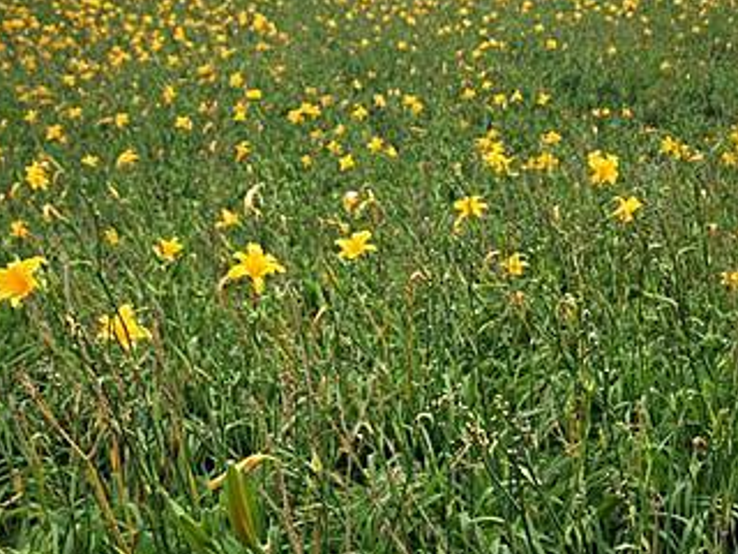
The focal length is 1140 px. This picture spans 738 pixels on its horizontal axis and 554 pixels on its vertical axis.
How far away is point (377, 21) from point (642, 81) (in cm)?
323

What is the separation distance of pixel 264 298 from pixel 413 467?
0.80 metres

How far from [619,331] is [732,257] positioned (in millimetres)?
659

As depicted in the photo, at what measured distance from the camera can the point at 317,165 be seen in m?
5.91

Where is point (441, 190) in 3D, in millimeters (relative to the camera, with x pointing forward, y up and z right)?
(5184, 390, 331)

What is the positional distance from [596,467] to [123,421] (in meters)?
1.05

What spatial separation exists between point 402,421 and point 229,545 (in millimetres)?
728

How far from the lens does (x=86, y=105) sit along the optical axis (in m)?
7.64

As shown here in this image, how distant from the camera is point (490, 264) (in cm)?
336

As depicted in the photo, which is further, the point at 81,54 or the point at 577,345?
the point at 81,54

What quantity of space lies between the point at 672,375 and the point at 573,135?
9.99ft

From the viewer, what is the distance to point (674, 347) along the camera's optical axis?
3.00 meters

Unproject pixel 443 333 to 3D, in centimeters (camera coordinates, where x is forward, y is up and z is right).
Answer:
(312, -16, 21)

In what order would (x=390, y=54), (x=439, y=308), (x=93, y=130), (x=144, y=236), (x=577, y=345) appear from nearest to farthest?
(x=577, y=345), (x=439, y=308), (x=144, y=236), (x=93, y=130), (x=390, y=54)

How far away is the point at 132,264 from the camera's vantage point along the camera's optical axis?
3920 mm

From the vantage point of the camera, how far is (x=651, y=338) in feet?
10.2

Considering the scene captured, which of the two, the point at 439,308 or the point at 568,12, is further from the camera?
the point at 568,12

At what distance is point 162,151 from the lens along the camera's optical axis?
6.38 meters

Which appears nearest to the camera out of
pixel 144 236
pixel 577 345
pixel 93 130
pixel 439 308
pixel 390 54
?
pixel 577 345

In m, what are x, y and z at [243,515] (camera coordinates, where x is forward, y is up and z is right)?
(1.41, -0.30, -0.16)

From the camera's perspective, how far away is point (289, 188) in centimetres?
528

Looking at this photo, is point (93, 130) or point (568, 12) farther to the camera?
point (568, 12)

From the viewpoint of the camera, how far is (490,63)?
850 cm
